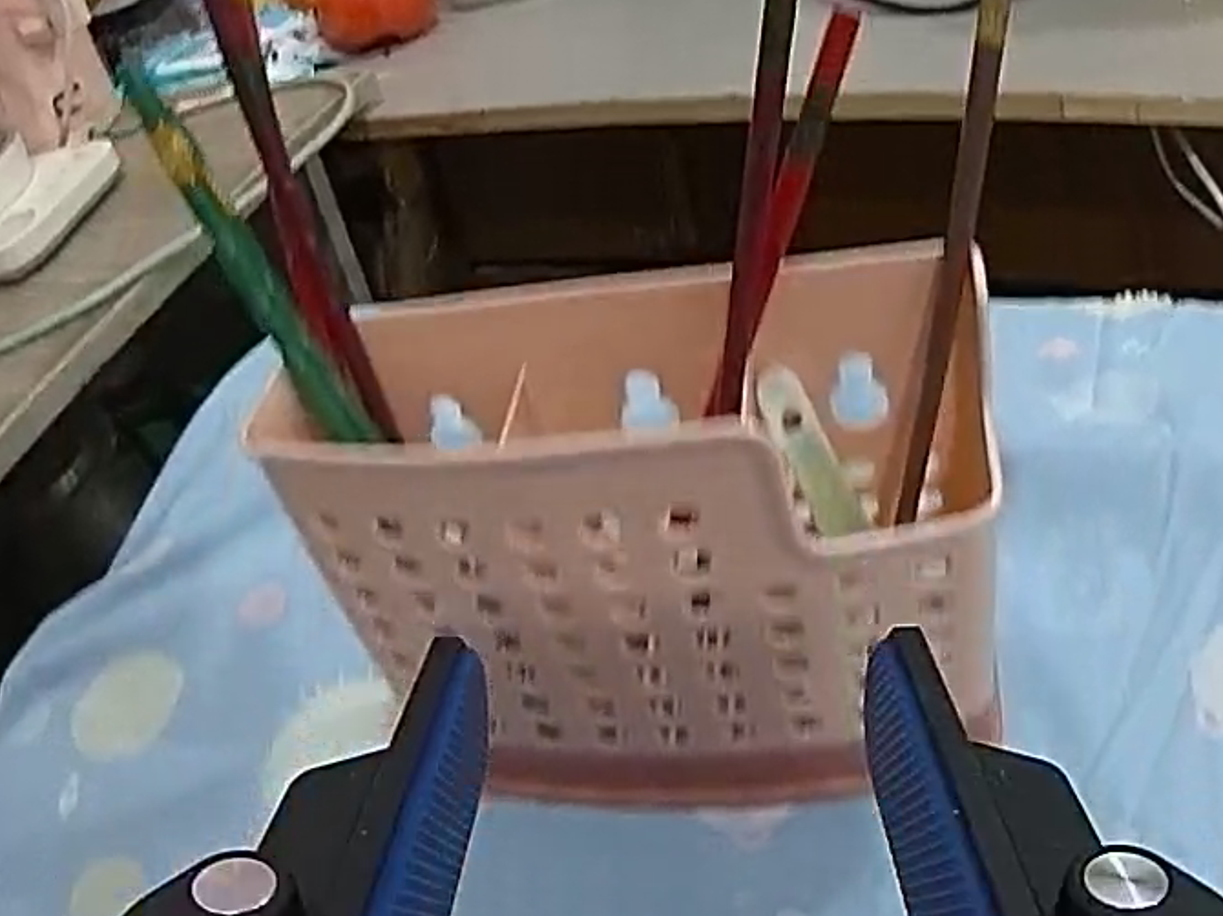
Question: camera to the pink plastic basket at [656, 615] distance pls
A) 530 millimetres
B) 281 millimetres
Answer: B

